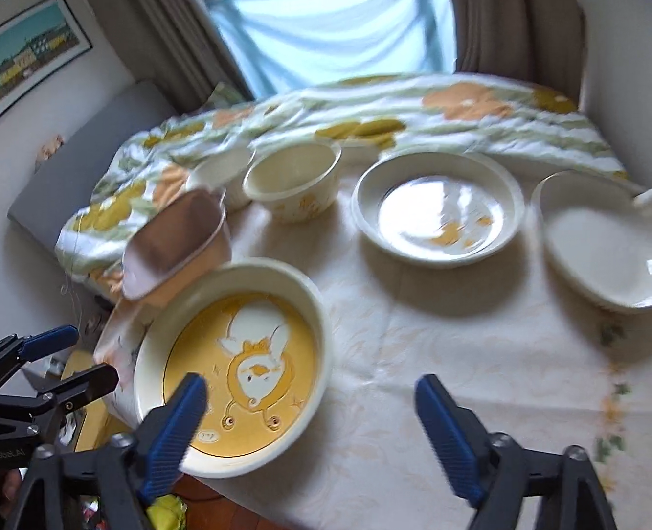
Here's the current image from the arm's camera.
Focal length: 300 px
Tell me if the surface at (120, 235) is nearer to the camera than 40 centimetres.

No.

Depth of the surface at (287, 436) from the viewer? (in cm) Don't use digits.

Seventeen centimetres.

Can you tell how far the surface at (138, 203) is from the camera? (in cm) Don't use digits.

Eighty-six centimetres.

